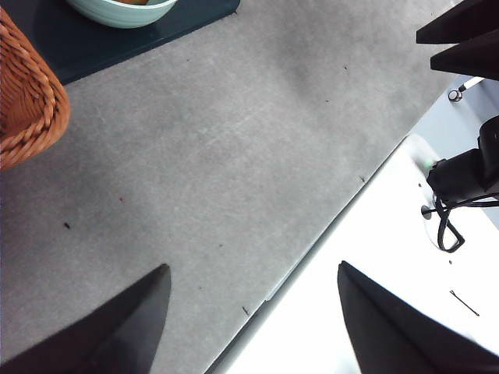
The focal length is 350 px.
1. Quick one: lateral offset from the jaws to the basket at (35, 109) in millimetres? Number only. Use signs: + is right.
-140
2. Quick one: lateral offset from the jaws to the bowl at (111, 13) in millimetres? Number only. Positive means right.
-118
3. Along the tool's pointing axis, how far past the tip is the bowl in millimetres? Number only.
216
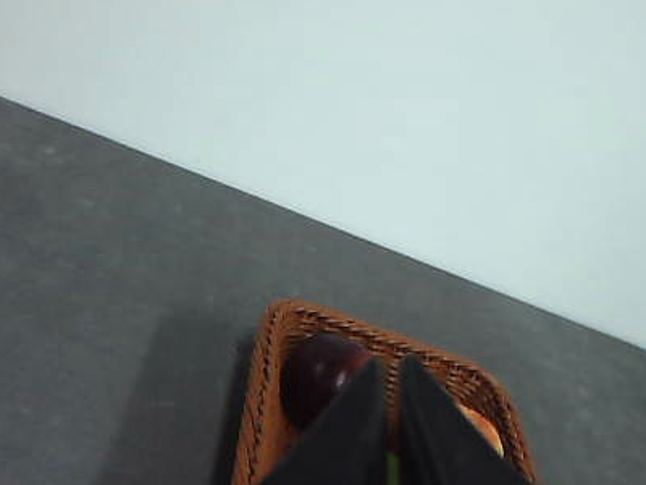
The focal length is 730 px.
4. Quick one: lateral offset from the jaws to the brown wicker basket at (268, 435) in millimetres? Number only. Use signs: + is right.
-69
5. Along the tool's pointing axis, how far past the tip is the brown wicker basket in millimetres? Number only.
225
